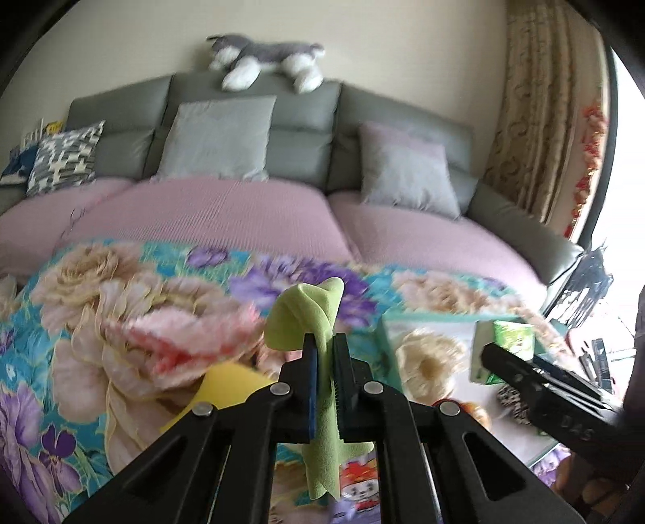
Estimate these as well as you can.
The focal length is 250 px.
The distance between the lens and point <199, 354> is 6.2 in.
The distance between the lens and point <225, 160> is 27.1 in.
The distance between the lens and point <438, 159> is 33.1 in.
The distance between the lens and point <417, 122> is 36.3 in.
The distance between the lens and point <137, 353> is 7.7 in.
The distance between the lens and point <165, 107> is 30.1 in.
